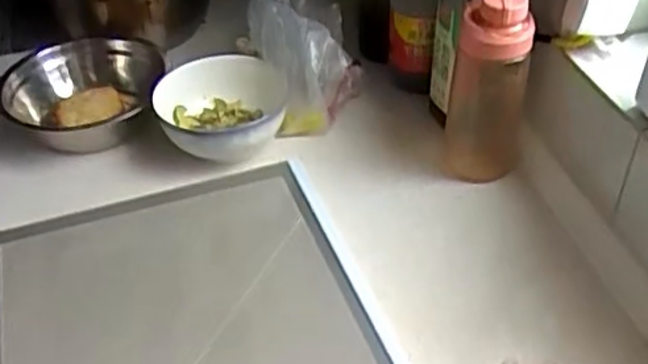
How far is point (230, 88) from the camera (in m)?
0.798
